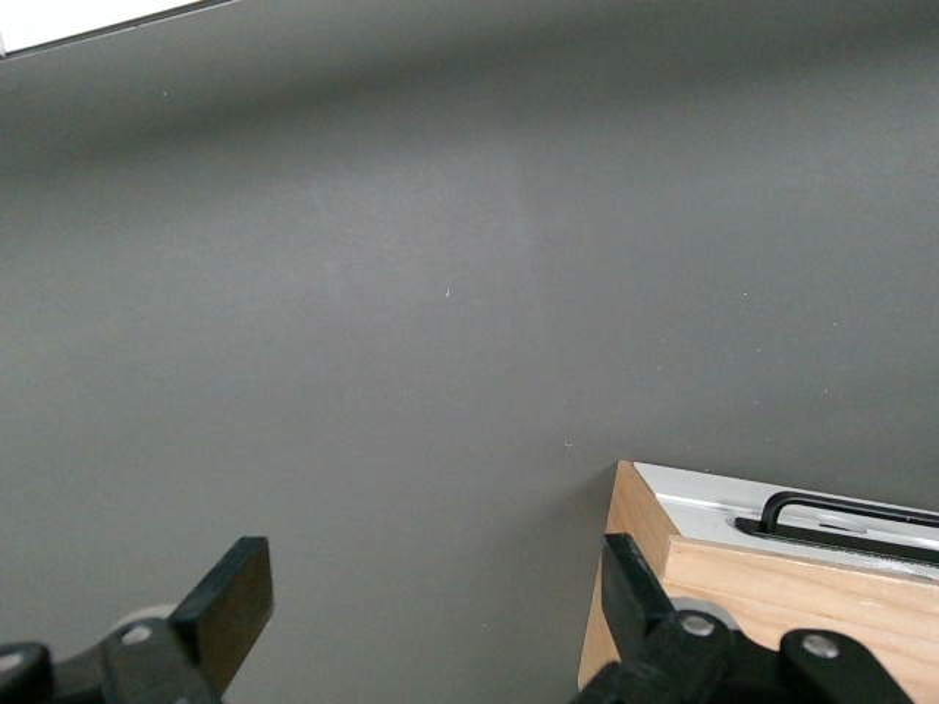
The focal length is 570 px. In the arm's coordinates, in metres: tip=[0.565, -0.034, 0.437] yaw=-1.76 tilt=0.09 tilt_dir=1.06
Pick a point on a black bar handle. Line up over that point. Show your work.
Black bar handle: pixel (778, 502)
Going straight down, the gripper lands at: (501, 390)
Error right in the picture ≈ 0.222 m
Error up in the picture ≈ -0.070 m
Picture right, in the arm's axes = (cos(yaw), sin(yaw)) = (cos(-1.76), sin(-1.76)) = (-0.188, -0.982)
Picture up, in the arm's axes = (-sin(yaw), cos(yaw)) = (0.982, -0.188)
Move = error right · picture right + error up · picture up = 0.222 · (-0.188, -0.982) + (-0.070) · (0.982, -0.188) = (-0.110, -0.205) m
New position = tip + move = (0.565, -0.034) + (-0.110, -0.205) = (0.455, -0.239) m
Length of the move = √((-0.110)² + (-0.205)²) = 0.233 m
Lined up before moving (within 0.02 m)? 0.233 ≥ 0.02, so no
